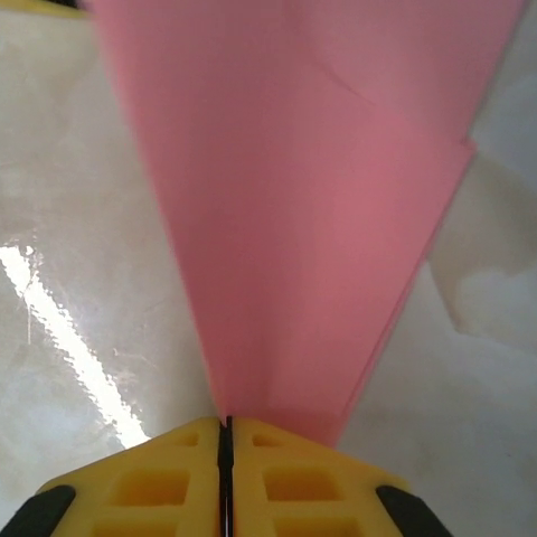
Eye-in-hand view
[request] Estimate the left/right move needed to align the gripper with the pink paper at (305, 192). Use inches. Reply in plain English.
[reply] The off-center distance of the pink paper at (305, 192) from the gripper centerline is 0.6 inches to the right.
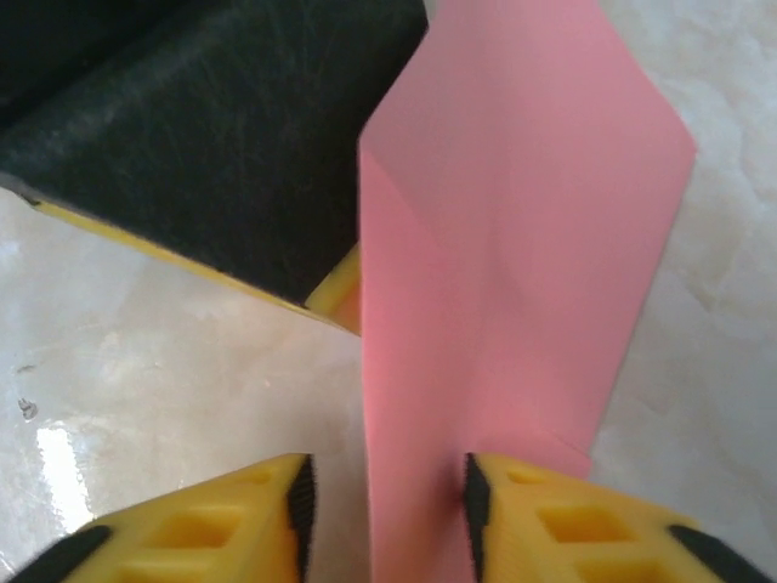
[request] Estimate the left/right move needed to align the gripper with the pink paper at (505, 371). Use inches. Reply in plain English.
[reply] The off-center distance of the pink paper at (505, 371) from the gripper centerline is 1.2 inches to the right.
